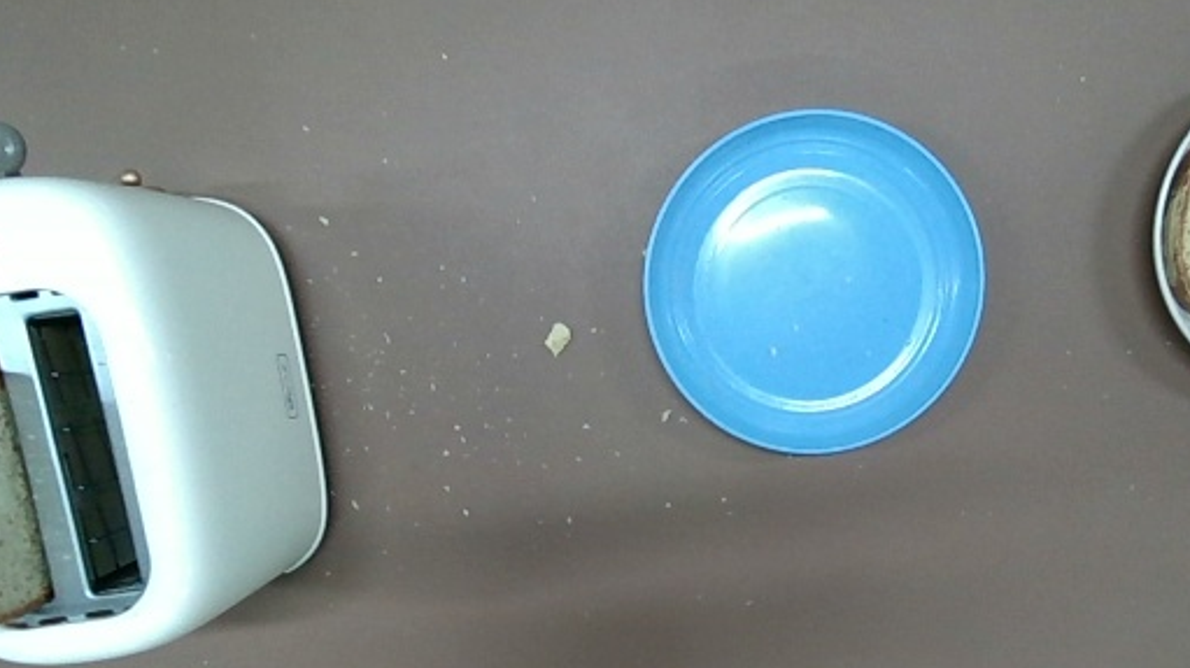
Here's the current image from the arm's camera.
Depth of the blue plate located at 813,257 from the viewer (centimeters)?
The camera is 53.9 cm from the blue plate located at 813,257.
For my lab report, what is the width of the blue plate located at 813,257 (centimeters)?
The blue plate located at 813,257: about 19.8 cm.
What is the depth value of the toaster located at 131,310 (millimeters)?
That's 395 mm.
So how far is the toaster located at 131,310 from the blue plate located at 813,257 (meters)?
~0.358 m
